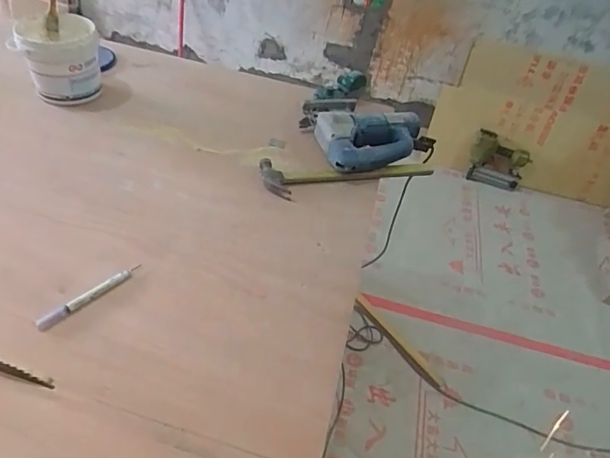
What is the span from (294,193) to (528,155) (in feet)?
5.953

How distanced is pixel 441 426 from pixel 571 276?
954 millimetres

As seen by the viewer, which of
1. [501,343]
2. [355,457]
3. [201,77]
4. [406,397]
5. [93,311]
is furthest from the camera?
[501,343]

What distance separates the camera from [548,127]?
2.276 m

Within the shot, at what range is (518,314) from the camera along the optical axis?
177.9 centimetres

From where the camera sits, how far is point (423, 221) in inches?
74.50

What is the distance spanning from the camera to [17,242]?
725 millimetres

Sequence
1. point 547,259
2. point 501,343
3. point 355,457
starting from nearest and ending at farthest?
point 355,457
point 501,343
point 547,259

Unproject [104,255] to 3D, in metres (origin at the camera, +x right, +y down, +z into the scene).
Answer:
(-0.320, 0.043, 0.731)

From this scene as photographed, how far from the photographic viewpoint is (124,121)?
39.38 inches

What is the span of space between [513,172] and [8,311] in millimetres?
2260

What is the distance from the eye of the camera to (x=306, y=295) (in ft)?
2.400

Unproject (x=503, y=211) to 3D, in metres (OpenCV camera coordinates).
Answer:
(0.960, -0.085, 2.207)

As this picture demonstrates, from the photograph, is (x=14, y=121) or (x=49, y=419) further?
(x=14, y=121)

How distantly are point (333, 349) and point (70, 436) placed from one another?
1.126ft

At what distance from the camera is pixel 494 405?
1.458 metres

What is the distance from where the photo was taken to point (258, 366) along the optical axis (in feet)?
2.066

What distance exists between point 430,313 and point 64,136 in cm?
133.6

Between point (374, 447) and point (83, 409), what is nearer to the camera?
point (83, 409)

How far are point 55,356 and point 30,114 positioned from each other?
59.2 centimetres

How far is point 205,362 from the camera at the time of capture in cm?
62.8

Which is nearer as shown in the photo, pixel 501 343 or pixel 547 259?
pixel 501 343

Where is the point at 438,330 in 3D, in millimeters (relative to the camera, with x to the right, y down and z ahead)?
(479, 366, 1648)
